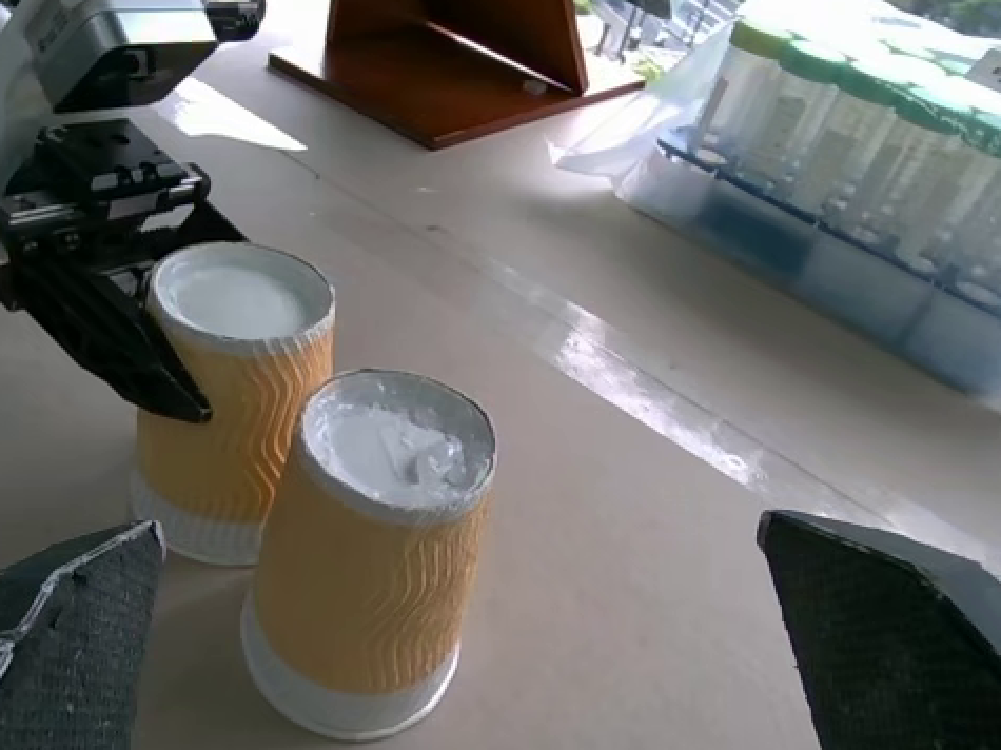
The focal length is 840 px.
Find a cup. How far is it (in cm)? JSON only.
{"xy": [241, 310], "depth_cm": 26.5}
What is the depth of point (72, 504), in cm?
30.5
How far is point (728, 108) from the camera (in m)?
0.556
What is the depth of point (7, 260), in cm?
28.6
